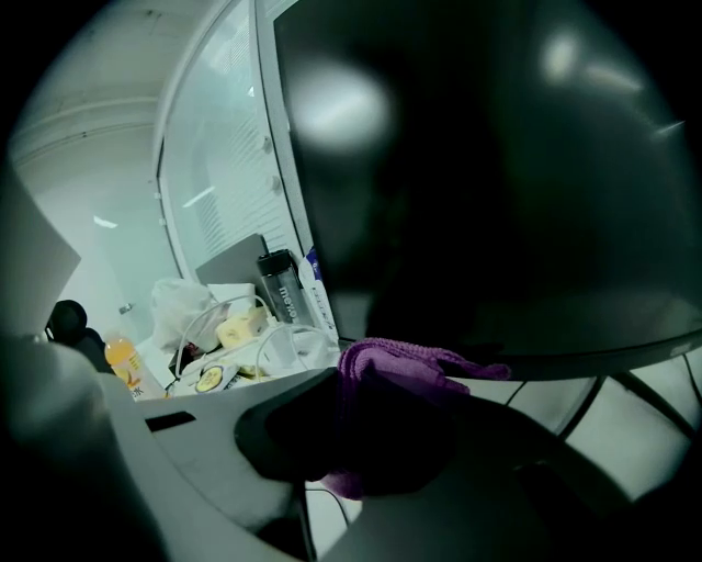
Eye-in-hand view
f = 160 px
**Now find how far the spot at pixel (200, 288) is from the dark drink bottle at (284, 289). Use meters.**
0.32 m

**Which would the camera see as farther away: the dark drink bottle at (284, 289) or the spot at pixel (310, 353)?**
The dark drink bottle at (284, 289)

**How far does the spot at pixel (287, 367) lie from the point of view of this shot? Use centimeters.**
25 cm

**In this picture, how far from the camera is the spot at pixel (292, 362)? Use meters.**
0.25 m

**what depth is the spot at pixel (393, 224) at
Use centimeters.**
8 cm

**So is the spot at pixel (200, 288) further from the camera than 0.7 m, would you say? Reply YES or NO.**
NO

